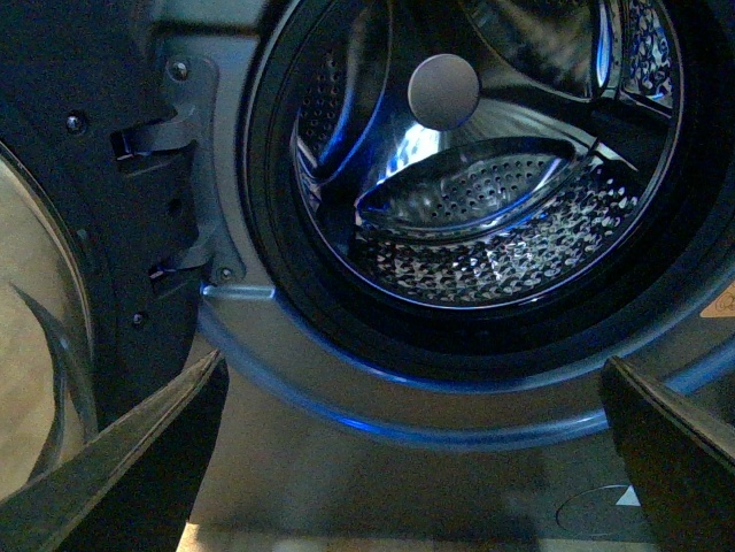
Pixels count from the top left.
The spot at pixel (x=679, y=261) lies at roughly 364 mm from the camera.
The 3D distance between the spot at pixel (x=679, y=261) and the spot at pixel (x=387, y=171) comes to 484 mm.
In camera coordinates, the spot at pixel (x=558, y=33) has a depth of 653 mm.
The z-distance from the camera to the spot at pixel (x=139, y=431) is 71 mm.
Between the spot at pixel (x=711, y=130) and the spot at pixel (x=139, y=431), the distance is 416 mm.
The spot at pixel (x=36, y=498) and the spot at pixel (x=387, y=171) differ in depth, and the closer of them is the spot at pixel (x=36, y=498).
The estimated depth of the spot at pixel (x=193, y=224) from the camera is 310 mm.
